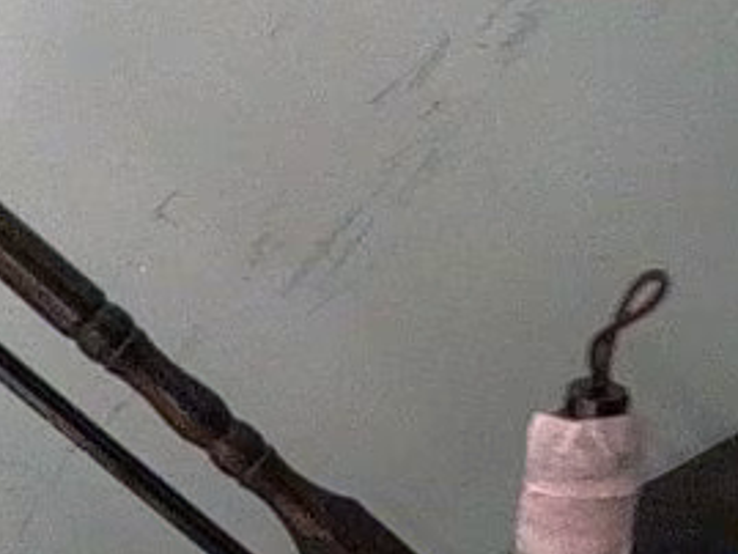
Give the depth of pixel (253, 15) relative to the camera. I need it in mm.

About 390mm from the camera.

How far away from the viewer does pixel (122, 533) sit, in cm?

Depth: 59.4cm.

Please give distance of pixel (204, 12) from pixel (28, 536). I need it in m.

~0.369m

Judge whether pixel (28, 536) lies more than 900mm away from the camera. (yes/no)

no

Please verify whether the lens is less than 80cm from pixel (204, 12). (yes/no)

yes

